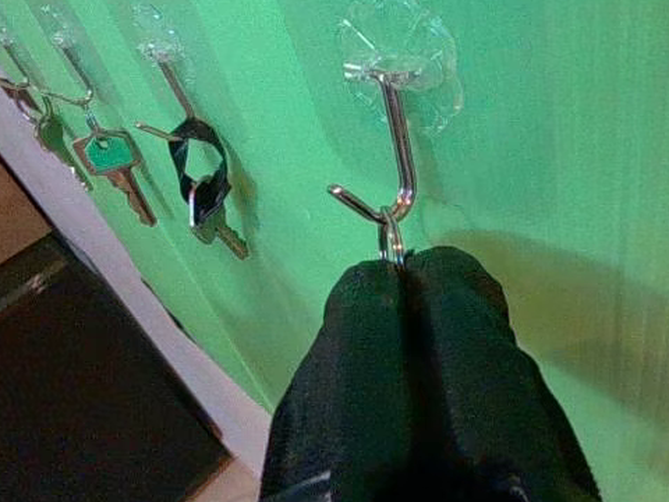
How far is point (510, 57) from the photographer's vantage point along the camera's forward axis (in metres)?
0.080

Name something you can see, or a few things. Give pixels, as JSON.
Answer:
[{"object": "key ring", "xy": [389, 236]}]

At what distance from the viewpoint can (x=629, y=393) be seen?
10.9cm

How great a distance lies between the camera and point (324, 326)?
0.265 feet

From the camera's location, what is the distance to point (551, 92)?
0.079 metres

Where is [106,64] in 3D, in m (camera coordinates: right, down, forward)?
(-0.083, -0.068, 0.204)

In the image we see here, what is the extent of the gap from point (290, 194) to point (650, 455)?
10.7 centimetres

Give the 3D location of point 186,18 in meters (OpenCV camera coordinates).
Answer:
(-0.038, -0.059, 0.142)

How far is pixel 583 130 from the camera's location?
0.079 meters

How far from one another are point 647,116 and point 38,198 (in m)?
0.797

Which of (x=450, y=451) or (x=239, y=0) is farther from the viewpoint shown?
(x=239, y=0)

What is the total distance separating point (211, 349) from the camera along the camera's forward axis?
17.98 inches

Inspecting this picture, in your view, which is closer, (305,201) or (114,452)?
(305,201)

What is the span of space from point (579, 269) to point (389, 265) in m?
0.034

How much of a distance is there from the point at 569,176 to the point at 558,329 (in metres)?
0.038

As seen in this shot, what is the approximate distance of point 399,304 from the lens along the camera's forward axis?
8.4 cm

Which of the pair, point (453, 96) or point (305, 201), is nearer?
point (453, 96)

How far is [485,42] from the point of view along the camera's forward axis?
0.081m
